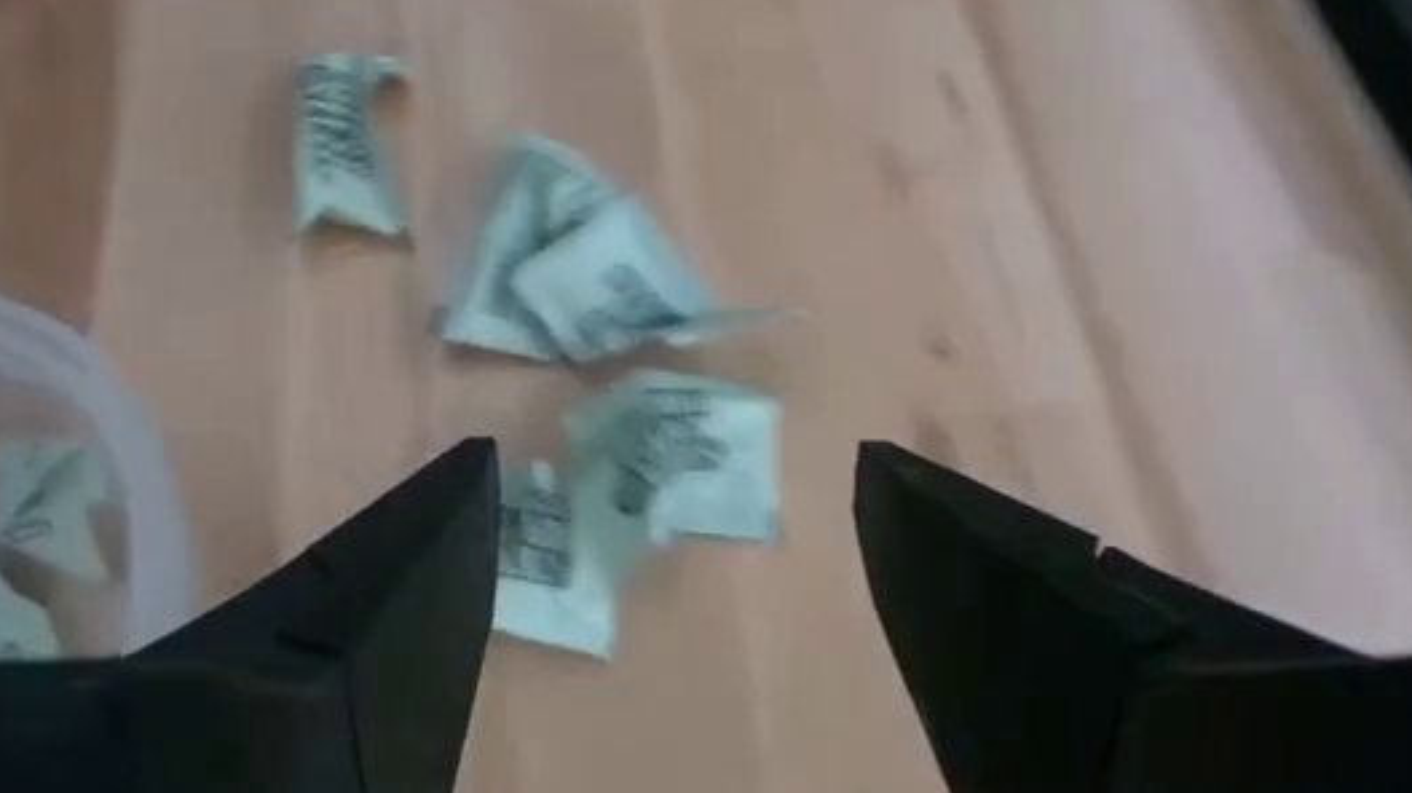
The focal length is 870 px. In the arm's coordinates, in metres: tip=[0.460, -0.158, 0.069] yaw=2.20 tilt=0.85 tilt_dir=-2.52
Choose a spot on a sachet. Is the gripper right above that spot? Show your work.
Sachet: pixel (673, 456)
Going straight down, the gripper lands at: (652, 592)
Offset right in the image: about 0.005 m
Offset up in the image: about 0.026 m
Image right, in the arm's axes = (cos(yaw), sin(yaw)) = (cos(2.20), sin(2.20)) = (-0.589, 0.808)
Image up, in the arm's axes = (-sin(yaw), cos(yaw)) = (-0.808, -0.589)
Move = offset right * image right + offset up * image up = 0.005 * (-0.589, 0.808) + 0.026 * (-0.808, -0.589) = (-0.024, -0.011) m
Target = tip + move = (0.460, -0.158) + (-0.024, -0.011) = (0.436, -0.169) m
Length of the move = sqrt((-0.024)^2 + (-0.011)^2) = 0.026 m
Lined up (within 0.02 m)? 0.026 >= 0.02, so no
